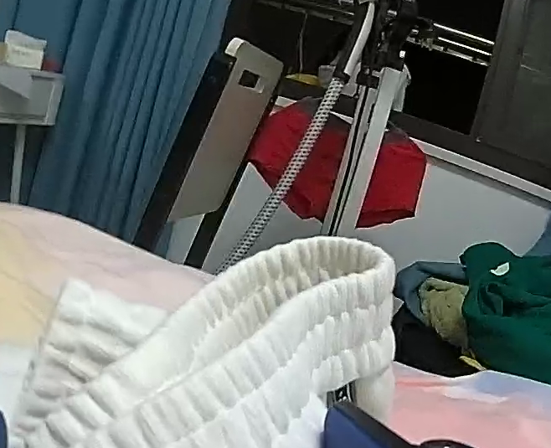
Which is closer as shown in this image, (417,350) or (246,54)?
(246,54)

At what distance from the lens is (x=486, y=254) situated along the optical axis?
5.036 feet

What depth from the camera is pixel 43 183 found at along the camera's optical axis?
6.805ft

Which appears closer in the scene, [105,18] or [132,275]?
[132,275]

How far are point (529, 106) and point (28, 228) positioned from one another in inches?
64.03

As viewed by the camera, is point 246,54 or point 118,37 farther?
point 118,37

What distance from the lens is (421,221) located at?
1.799m

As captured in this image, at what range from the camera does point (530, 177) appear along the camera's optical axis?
1750 mm

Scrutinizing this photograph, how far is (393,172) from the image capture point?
146.4 cm

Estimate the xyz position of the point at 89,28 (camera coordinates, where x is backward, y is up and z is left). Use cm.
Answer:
(-199.2, 67.9, 61.1)

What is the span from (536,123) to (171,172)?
1.220 m

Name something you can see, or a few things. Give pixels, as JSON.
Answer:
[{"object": "ribbed waistband", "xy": [224, 386]}]

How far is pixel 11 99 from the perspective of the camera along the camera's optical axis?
5.656 ft

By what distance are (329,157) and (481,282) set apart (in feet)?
1.495

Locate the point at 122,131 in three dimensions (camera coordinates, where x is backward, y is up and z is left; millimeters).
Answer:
(-1989, 306, 492)

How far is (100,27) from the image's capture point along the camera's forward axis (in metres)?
1.986

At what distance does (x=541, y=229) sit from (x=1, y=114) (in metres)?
1.613

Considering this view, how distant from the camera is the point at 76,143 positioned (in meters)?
2.028
